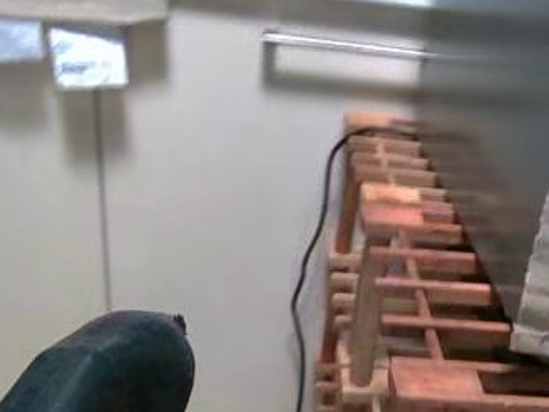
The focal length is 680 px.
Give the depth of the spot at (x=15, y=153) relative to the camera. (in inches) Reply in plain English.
The spot at (x=15, y=153) lies at roughly 34.8 inches from the camera.
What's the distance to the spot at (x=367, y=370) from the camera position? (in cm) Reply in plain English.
From where the picture was taken, the spot at (x=367, y=370) is about 68.5 centimeters away.
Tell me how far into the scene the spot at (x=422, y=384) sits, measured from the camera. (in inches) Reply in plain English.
Measured from the camera, the spot at (x=422, y=384) is 16.6 inches away.
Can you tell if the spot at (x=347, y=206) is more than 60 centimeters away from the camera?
Yes.
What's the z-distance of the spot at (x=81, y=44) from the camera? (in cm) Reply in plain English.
Looking through the camera, the spot at (x=81, y=44) is about 80.1 centimeters away.
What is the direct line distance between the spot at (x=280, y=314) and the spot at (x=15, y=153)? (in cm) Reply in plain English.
The estimated distance from the spot at (x=15, y=153) to the spot at (x=280, y=314) is 41.0 centimeters.
